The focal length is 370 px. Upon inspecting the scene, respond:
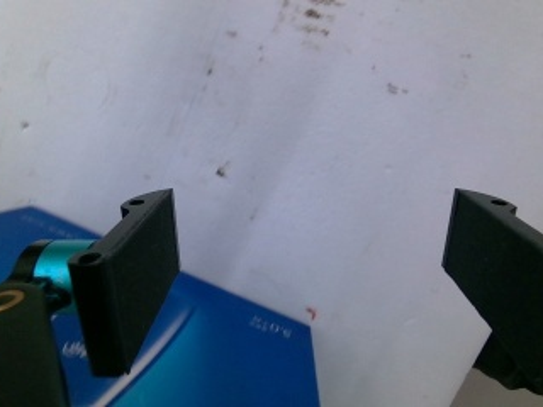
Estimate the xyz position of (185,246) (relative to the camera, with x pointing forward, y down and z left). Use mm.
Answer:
(299, 35, 69)

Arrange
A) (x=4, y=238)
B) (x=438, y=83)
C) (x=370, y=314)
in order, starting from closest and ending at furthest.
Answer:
1. (x=4, y=238)
2. (x=438, y=83)
3. (x=370, y=314)

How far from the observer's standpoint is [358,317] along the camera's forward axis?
0.305 m

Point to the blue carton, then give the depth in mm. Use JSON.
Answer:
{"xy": [218, 338], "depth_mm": 237}

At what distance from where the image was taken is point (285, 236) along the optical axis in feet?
0.969

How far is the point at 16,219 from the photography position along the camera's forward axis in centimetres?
26.8

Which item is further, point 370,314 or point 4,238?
point 370,314

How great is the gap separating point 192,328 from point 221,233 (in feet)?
0.271

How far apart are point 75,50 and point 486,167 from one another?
327 millimetres

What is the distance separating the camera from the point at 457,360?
0.309m

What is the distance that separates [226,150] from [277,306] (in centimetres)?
13.3

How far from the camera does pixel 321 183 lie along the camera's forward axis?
288mm

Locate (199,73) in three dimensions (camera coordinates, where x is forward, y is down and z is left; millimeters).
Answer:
(278, -98, 54)

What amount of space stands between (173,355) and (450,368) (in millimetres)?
238

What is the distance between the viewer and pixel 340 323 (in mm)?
306

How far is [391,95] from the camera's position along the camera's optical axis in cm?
27.7

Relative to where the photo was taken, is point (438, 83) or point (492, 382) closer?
point (438, 83)

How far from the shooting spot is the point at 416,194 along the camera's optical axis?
0.288 meters
